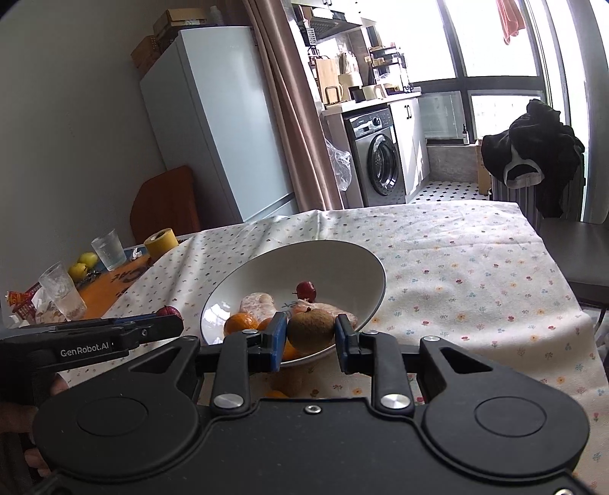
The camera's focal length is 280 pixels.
(1) Work out how far the tablecloth at <475, 274> is from the camera's viewpoint.
Solution: 28.4 centimetres
(2) State how much farther from the camera the yellow tape roll at <160, 241> is than the small red fruit at <306, 290>.
Solution: 27.4 centimetres
(3) In terms of distance to the camera, which is greater: pixel <465, 148> or the white bowl at <342, 259>?
Solution: Pixel <465, 148>
(4) what is distance of pixel <135, 52> to the camera
Solution: 95.4 centimetres
(5) which one closer to camera, pixel <456, 35> or pixel <431, 107>?
Solution: Pixel <456, 35>
(6) For my depth test, please say which of pixel <163, 74> and pixel <339, 130> is the farther object.
Solution: Pixel <339, 130>
(7) Please estimate how far the tablecloth at <475, 274> lies from the white bowl at <342, 259>.
Solution: 16.1 centimetres
(8) Straight-line distance, the yellow tape roll at <160, 241> to the small red fruit at <306, 290>?
Solution: 44.3 centimetres
